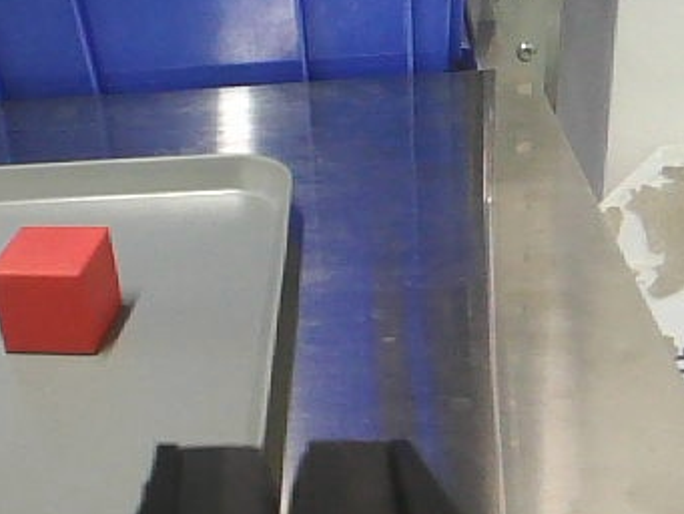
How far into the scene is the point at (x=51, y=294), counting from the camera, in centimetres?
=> 34.0cm, roughly.
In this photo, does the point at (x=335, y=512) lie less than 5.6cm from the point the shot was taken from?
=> No
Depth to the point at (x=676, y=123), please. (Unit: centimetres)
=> Close to 84.0cm.
